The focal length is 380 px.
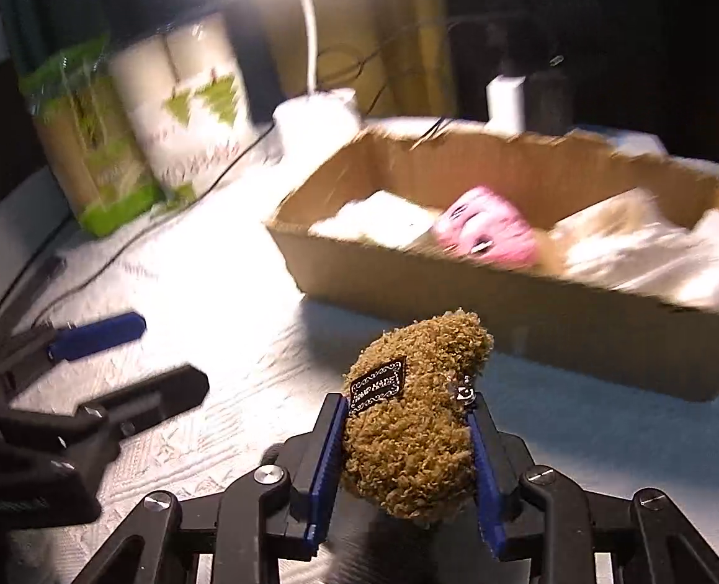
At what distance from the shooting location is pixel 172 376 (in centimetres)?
12.6

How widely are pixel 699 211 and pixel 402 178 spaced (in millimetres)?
217

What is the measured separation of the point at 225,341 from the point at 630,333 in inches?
9.04

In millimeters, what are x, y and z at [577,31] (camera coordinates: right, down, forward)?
(378, -485, 491)

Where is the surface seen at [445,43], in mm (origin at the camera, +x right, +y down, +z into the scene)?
(117, -374, 473)

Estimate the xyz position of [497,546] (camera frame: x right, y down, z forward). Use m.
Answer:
(0.026, 0.050, 0.059)

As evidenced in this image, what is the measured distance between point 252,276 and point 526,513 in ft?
0.841

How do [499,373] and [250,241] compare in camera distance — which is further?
[250,241]

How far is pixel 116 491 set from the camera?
16.9cm

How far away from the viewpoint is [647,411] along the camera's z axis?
0.446 feet

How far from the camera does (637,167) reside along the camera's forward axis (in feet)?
0.587

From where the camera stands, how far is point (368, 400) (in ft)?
0.359

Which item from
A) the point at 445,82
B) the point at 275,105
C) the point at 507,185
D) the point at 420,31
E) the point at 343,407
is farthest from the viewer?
the point at 275,105

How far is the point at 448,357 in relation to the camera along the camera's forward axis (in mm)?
113

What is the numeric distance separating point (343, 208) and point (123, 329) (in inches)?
6.33

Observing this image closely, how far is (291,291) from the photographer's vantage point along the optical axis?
0.262 meters

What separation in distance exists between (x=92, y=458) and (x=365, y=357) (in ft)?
0.315

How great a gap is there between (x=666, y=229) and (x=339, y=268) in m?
0.167

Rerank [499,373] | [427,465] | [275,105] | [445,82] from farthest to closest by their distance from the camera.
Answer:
[275,105] > [445,82] > [499,373] > [427,465]

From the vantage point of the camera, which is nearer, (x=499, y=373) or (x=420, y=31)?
(x=499, y=373)

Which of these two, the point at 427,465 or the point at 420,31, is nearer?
the point at 427,465

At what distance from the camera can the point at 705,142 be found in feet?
1.432

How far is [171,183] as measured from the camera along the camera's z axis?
409mm
